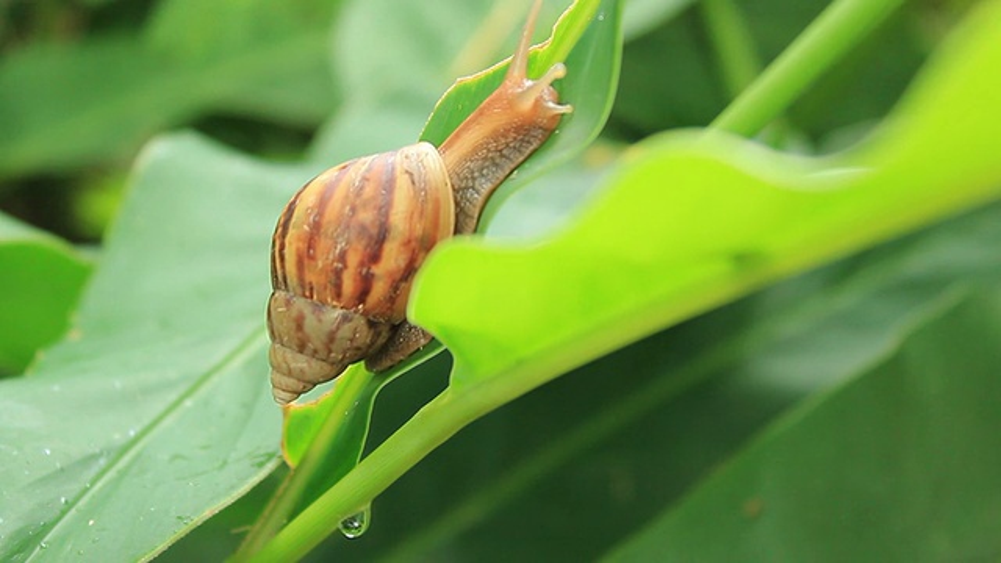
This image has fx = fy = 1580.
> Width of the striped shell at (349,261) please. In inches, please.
around 1.0 inches
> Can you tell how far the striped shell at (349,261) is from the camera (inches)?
around 11.0 inches
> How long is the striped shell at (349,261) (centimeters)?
around 5.2 centimeters
